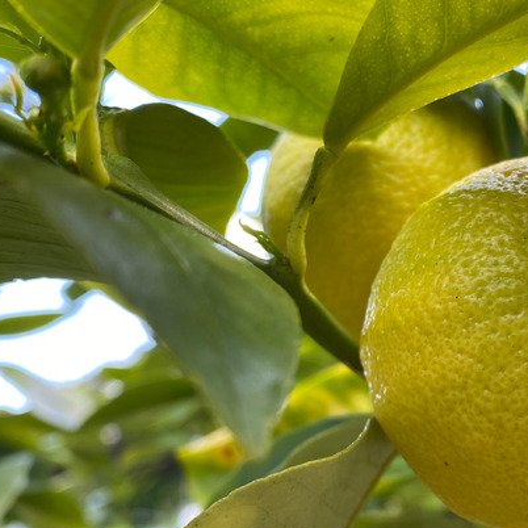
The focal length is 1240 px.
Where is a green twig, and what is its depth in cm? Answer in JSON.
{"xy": [268, 267], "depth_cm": 24.8}
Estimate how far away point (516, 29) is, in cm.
24.0
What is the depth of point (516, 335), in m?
0.224
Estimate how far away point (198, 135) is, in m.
0.268
